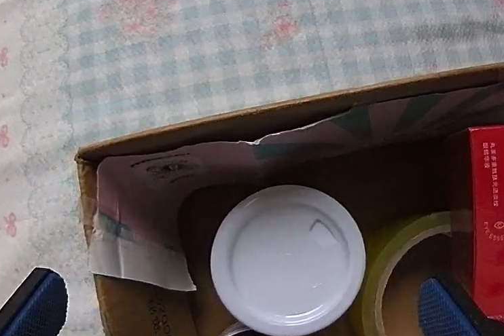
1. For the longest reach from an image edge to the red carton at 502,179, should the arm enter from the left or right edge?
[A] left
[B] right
A
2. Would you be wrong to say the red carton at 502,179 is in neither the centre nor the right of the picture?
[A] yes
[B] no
A
